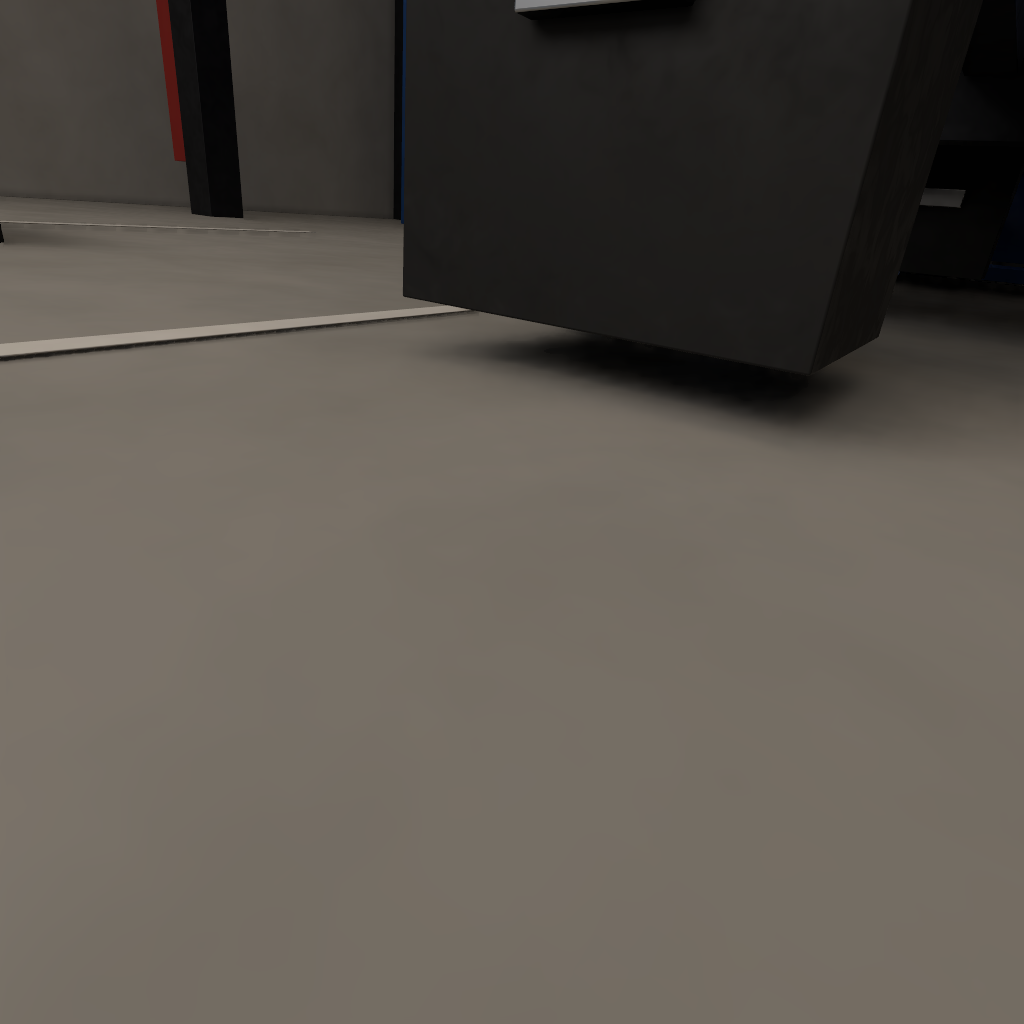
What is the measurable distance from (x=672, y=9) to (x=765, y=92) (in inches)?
3.18

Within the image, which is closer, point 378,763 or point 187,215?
point 378,763

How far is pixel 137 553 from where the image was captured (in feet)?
0.821

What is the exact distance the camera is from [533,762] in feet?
0.563

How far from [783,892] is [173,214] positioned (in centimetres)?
314.0

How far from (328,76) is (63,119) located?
1557 mm

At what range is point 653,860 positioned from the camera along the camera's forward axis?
14.8cm

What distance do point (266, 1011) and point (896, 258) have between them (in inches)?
25.39

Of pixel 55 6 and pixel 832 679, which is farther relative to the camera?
pixel 55 6

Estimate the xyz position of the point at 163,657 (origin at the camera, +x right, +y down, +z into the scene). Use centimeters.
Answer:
(-10.5, 4.4, 19.7)

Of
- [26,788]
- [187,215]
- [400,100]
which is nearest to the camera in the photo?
[26,788]

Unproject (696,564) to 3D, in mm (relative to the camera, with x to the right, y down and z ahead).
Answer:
(79, 22, 280)

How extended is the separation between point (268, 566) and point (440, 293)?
1.267 feet

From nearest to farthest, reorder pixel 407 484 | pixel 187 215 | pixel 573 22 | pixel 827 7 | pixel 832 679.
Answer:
pixel 832 679 → pixel 407 484 → pixel 827 7 → pixel 573 22 → pixel 187 215

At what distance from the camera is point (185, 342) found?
0.581 m

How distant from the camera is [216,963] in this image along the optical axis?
0.121 meters

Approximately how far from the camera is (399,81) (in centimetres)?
423.4

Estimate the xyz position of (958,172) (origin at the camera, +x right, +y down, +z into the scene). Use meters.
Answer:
(1.381, -1.050, 2.030)

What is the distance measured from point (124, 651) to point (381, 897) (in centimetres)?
11.6

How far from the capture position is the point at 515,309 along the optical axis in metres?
0.531

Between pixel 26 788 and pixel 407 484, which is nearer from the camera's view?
pixel 26 788

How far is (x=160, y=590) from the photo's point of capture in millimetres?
229

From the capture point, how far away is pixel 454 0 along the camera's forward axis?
0.483 metres
